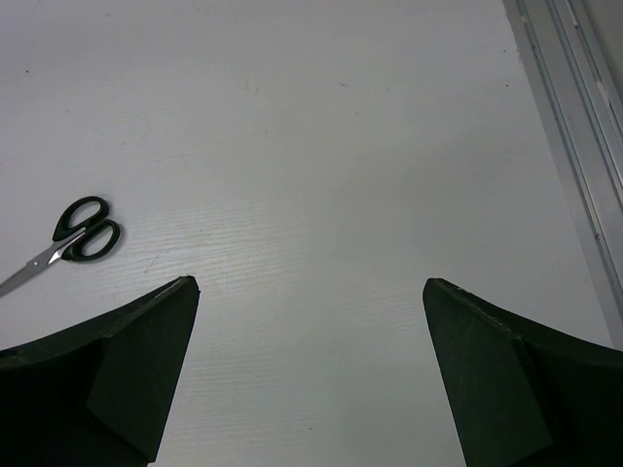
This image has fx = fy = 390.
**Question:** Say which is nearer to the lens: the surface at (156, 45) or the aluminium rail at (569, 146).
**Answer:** The aluminium rail at (569, 146)

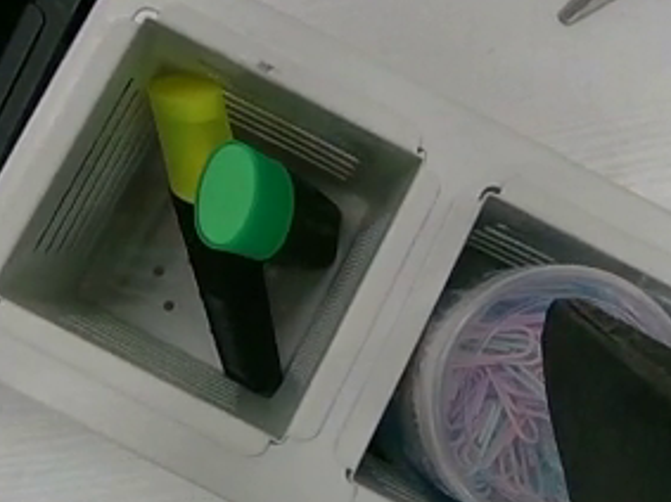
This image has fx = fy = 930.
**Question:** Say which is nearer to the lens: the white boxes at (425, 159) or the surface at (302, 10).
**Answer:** The white boxes at (425, 159)

